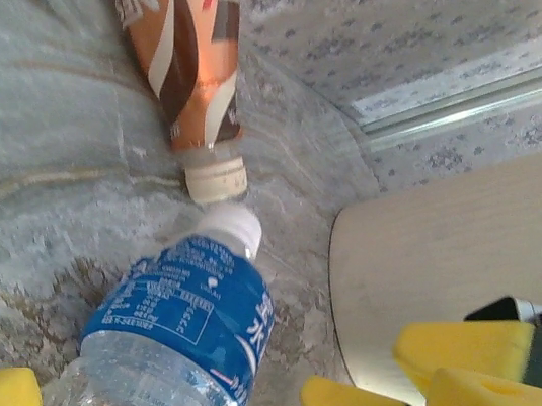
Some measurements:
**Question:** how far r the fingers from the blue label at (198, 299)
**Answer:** 3.5 centimetres.

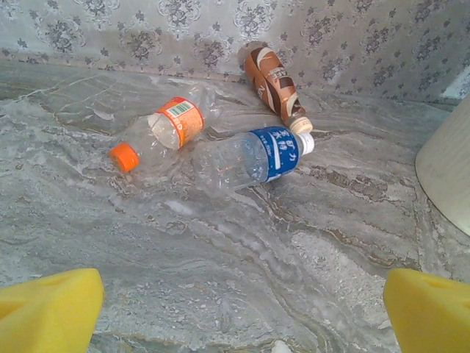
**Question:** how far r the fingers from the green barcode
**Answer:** 29.4 centimetres.

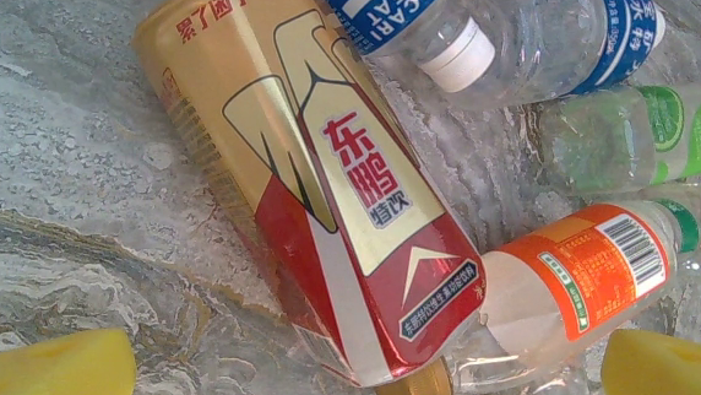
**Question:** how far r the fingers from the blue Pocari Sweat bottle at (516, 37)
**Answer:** 15.8 centimetres.

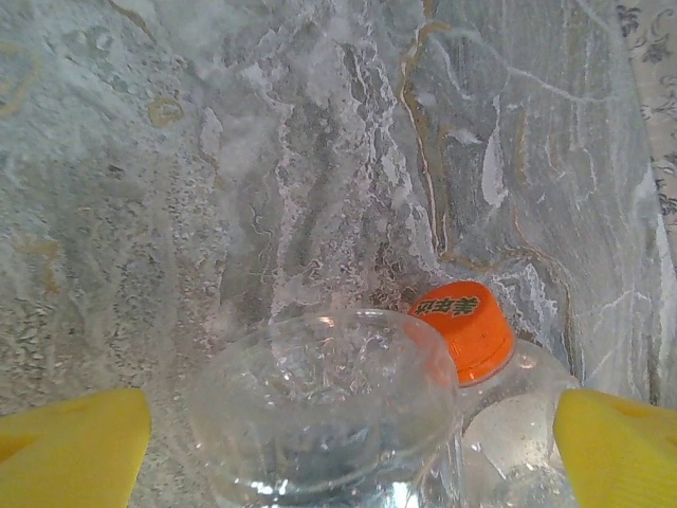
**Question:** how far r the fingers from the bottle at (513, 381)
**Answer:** 6.0 centimetres.

